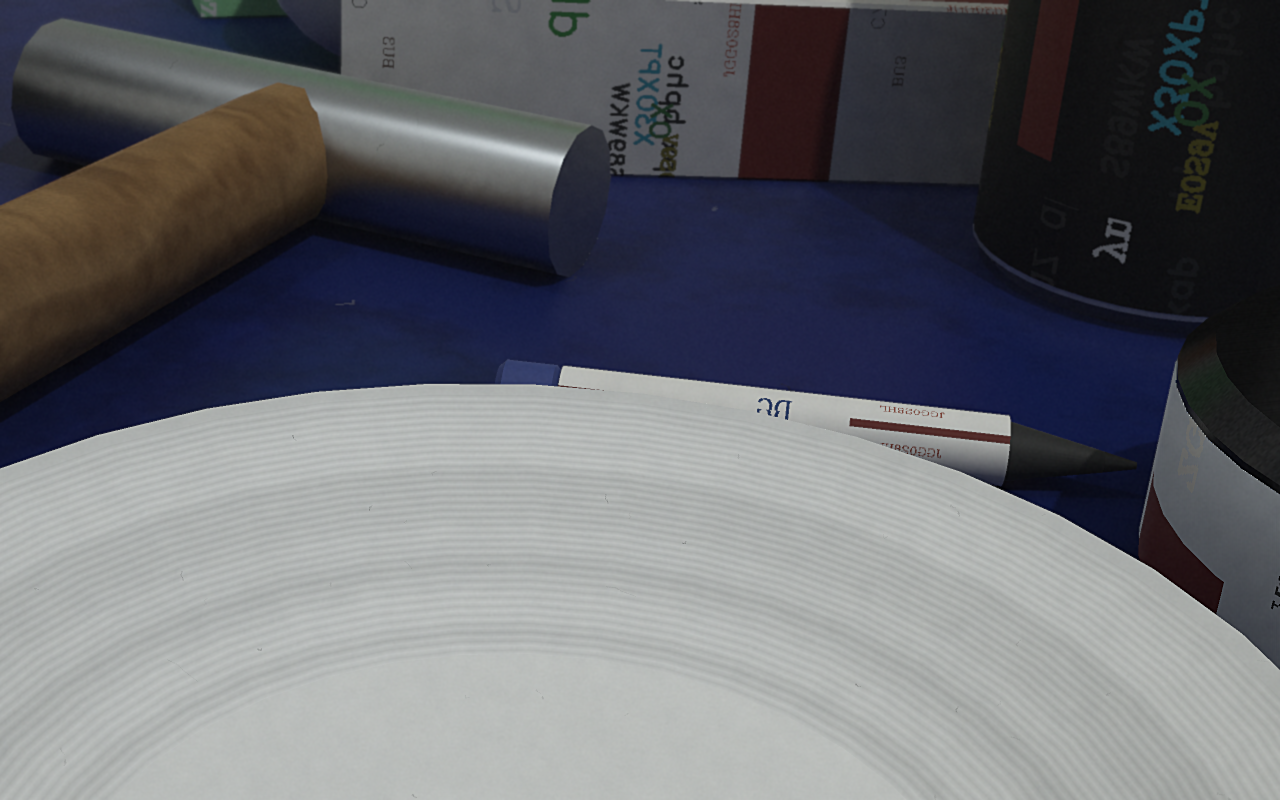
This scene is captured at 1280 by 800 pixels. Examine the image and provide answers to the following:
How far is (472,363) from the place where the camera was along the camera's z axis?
0.302 metres

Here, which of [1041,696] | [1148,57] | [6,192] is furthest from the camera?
[6,192]

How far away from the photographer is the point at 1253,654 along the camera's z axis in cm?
20.2

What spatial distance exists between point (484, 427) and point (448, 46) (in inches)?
5.78

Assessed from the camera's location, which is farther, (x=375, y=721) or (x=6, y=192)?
(x=6, y=192)

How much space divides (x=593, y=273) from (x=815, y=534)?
11.8 cm

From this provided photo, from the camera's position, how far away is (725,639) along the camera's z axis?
0.224m

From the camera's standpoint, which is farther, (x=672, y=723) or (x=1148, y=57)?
(x=1148, y=57)

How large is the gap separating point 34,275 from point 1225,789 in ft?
0.569

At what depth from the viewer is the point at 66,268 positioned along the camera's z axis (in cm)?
27.5

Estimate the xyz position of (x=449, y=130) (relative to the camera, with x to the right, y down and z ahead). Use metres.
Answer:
(-0.033, -0.046, 0.329)

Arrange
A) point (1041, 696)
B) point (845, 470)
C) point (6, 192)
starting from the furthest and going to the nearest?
point (6, 192)
point (845, 470)
point (1041, 696)

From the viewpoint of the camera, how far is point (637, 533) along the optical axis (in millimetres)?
234

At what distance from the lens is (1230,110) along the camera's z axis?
12.28 inches

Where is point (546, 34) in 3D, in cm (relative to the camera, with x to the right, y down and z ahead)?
(-1.8, -7.1, 37.0)

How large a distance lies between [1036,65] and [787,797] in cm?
16.9

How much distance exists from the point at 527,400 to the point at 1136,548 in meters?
0.088

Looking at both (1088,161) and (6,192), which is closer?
(1088,161)

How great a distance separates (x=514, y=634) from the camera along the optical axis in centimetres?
22.5

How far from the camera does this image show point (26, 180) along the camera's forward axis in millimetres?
359

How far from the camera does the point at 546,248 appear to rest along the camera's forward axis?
1.065 feet

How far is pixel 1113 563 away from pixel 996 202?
0.139 metres

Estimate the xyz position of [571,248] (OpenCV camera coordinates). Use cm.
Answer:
(-1.2, -2.6, 33.4)
